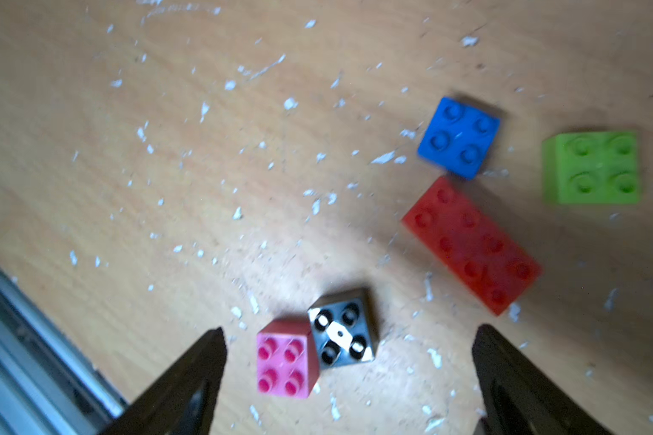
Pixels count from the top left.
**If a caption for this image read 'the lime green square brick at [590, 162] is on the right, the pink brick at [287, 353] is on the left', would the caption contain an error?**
no

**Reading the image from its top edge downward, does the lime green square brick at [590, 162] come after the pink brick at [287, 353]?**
no

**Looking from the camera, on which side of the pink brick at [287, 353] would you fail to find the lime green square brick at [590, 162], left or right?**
left

